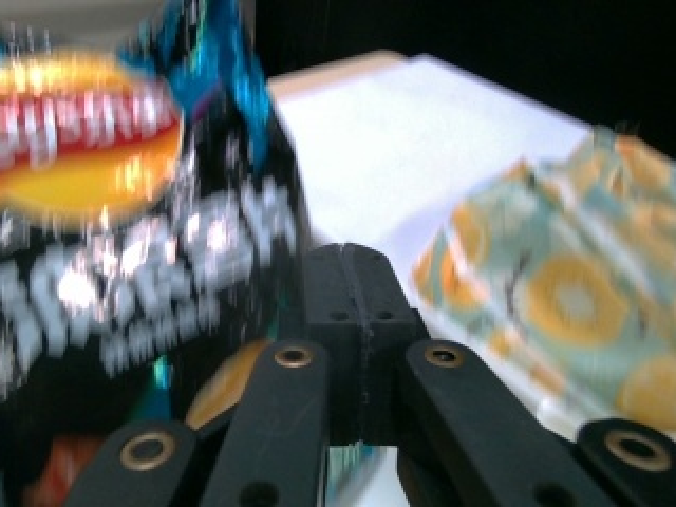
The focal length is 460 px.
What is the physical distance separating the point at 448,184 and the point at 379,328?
0.355m

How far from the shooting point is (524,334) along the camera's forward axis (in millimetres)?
246

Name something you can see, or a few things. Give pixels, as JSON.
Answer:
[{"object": "blurred bag", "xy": [62, 212]}]

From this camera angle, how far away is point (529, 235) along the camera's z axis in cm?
25.7

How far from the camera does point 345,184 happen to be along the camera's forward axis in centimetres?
38.2

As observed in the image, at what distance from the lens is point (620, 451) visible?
0.183 ft

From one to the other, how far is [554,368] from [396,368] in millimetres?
186

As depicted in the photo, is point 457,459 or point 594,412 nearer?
point 457,459

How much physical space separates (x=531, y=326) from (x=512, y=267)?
34 millimetres

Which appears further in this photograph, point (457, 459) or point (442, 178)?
point (442, 178)

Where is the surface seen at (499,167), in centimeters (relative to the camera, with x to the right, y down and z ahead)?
(15.4, -8.2, 45.5)

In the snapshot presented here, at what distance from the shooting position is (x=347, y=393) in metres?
0.081

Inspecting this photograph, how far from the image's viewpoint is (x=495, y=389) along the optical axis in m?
0.065

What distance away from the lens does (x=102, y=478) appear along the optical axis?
0.049m

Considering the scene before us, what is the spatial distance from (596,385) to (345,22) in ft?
5.095

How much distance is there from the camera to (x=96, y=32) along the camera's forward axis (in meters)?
1.358

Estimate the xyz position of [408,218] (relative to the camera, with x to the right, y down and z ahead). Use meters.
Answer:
(0.055, -0.027, 0.367)

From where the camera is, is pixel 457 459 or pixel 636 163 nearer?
pixel 457 459
